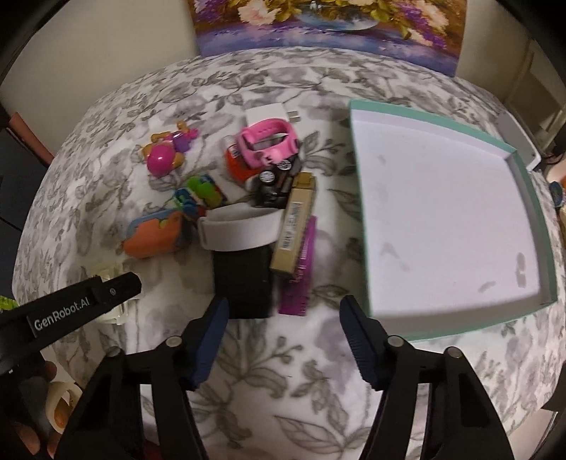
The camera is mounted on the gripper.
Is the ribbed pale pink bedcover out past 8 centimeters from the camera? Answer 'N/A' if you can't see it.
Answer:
N/A
Please tell me the depth of point column 102, row 268 as seen from the camera. Report lengths in cm. Reply in plain English.
Answer:
13.9 centimeters from the camera.
Tell me the distance from the camera to the black box. Report lengths in cm. Reply in plain English. Answer 'N/A' if you can't see it.
Answer:
The camera is 13.9 centimeters from the black box.
